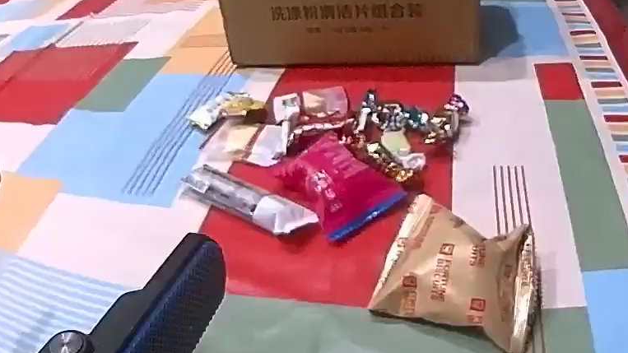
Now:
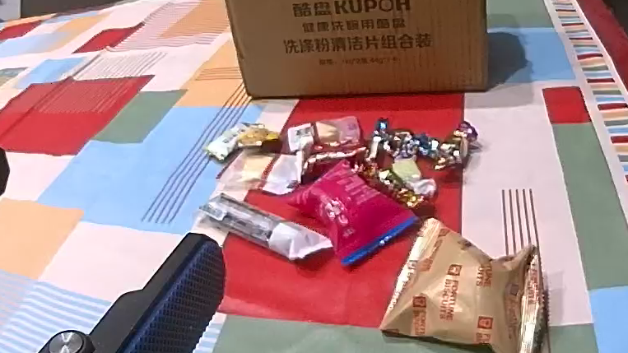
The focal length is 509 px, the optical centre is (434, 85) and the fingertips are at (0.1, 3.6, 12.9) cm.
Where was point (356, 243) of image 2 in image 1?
[343, 218]
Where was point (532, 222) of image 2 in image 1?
[524, 200]
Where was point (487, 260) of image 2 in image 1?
[481, 240]
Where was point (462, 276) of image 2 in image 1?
[454, 255]
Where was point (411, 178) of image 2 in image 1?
[400, 152]
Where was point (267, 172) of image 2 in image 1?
[252, 143]
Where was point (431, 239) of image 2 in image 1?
[422, 217]
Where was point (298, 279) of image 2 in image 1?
[282, 254]
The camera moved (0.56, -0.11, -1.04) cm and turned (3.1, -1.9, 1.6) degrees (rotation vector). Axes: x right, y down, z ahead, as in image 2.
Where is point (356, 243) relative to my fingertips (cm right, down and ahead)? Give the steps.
In image 1: (343, 218)
Lens distortion: small
Without the rotation = (343, 218) rotated by (-3.1, 1.9, -1.6) degrees = (363, 249)
Shift in x = 363 - 356 = 7 px, too small to triangulate
Estimated depth ≈ 29.0 cm
Right of the camera ≈ -4.6 cm
Down from the camera ≈ 9.4 cm
Offset = (right, down, depth) - fingertips = (-4.6, 9.4, 29.0) - (0.1, 3.6, 12.9) = (-4.7, 5.8, 16.1) cm
Between the fingers? no
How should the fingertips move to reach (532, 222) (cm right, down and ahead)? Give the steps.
In image 1: (524, 200)
Lens distortion: too large to triangulate
Estimated depth ≈ 31.0 cm
Right of the camera ≈ 6.2 cm
Down from the camera ≈ 8.7 cm
Offset = (right, down, depth) - fingertips = (6.2, 8.7, 31.0) - (0.1, 3.6, 12.9) = (6.1, 5.1, 18.1) cm
Between the fingers? no
